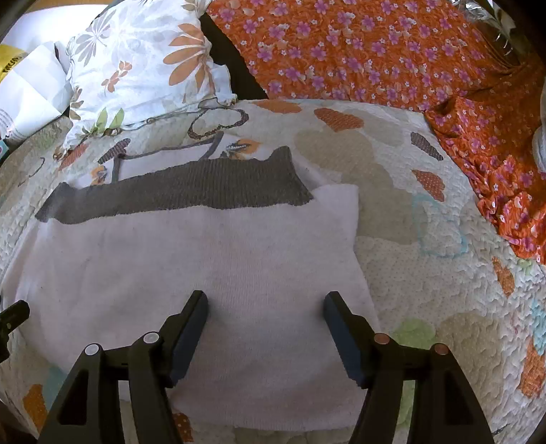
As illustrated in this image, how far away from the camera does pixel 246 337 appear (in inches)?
4.45

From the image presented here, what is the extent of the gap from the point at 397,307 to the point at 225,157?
0.24m

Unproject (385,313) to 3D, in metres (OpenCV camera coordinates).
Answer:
(0.088, 0.070, 0.144)

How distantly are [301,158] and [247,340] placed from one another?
21.0 cm

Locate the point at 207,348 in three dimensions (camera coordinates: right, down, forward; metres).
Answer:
(-0.037, 0.072, 0.107)

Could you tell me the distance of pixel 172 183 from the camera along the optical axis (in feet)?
0.71

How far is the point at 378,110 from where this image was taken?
0.39 metres

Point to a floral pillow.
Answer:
(144, 62)

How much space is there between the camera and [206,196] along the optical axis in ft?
0.64

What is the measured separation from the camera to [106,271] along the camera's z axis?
0.14m

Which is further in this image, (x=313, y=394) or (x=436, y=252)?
(x=436, y=252)

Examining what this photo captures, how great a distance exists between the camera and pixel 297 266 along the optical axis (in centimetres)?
14.4

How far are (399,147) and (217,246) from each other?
0.31m

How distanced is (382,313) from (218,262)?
0.13 m

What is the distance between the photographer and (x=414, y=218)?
8.34 inches

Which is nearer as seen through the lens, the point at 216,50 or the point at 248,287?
the point at 248,287

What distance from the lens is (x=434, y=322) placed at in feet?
0.45

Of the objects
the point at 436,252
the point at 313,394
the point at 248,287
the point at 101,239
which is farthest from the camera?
the point at 436,252
